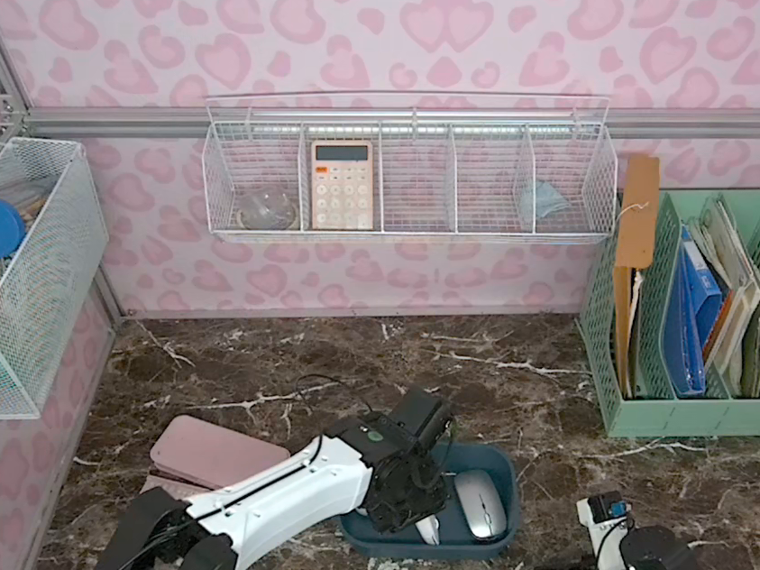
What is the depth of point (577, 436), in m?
1.058
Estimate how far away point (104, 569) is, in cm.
49.5
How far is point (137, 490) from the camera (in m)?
0.999
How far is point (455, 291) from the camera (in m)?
1.241
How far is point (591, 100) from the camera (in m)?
0.976
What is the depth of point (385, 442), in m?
0.667
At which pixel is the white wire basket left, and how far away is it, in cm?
(3, 360), 74.0 cm
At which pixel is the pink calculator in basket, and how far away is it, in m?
(343, 186), 0.961 m
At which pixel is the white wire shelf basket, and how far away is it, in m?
(322, 167), 0.960 m
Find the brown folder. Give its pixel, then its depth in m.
(636, 249), 0.835 m
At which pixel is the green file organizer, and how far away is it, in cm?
(709, 313), 96.3 cm
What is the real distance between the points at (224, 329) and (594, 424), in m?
0.662
